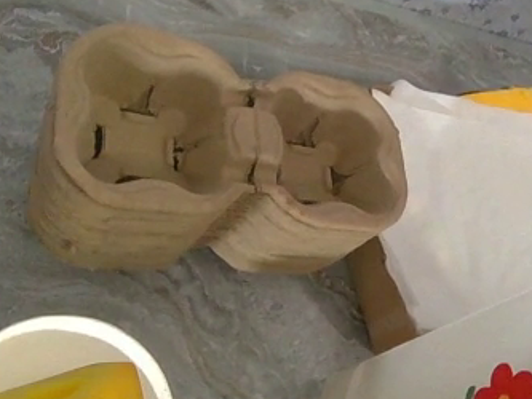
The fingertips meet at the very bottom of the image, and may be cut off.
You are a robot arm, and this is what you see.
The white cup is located 8 inches from the end effector's fingertips.
